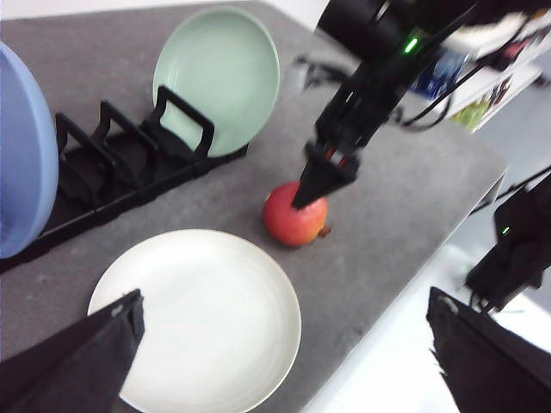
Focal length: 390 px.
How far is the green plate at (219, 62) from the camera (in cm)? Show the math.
Physical size ≈ 18.5 cm
Opposite edges: (175, 30), (265, 120)
Size in the image = sqrt((265 - 175)^2 + (120 - 30)^2) = 127 px
Distance from the camera = focal length * physical size / size in the image = 390 * 18.5 / 127 = 56.8 cm
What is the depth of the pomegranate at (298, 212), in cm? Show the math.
Physical size ≈ 8.4 cm
Opposite edges: (265, 224), (327, 203)
Size in the image = sqrt((327 - 265)^2 + (224 - 203)^2) = 65 px
Distance from the camera = focal length * physical size / size in the image = 390 * 8.4 / 65 = 50.4 cm
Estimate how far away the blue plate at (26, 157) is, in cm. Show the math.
Physical size ≈ 14.4 cm
Opposite edges: (29, 70), (29, 243)
Size in the image = 243 - 70 = 173 px
Distance from the camera = focal length * physical size / size in the image = 390 * 14.4 / 173 = 32.5 cm
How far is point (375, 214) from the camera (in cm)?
60.3
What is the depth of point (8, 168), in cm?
37.2
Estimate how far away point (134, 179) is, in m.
0.476
